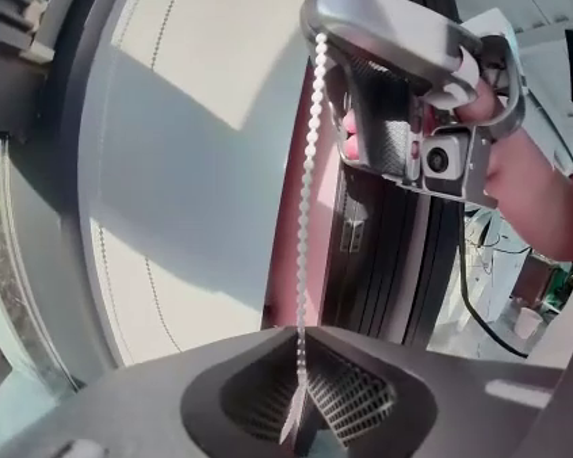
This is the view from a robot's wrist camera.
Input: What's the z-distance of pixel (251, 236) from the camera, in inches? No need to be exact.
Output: 9 in
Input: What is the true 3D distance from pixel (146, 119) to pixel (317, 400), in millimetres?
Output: 280 mm
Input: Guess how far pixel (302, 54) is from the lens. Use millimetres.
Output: 182 mm
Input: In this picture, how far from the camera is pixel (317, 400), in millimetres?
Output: 86 mm
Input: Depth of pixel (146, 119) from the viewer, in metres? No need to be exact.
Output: 0.18 m
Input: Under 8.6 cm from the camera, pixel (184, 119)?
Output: no
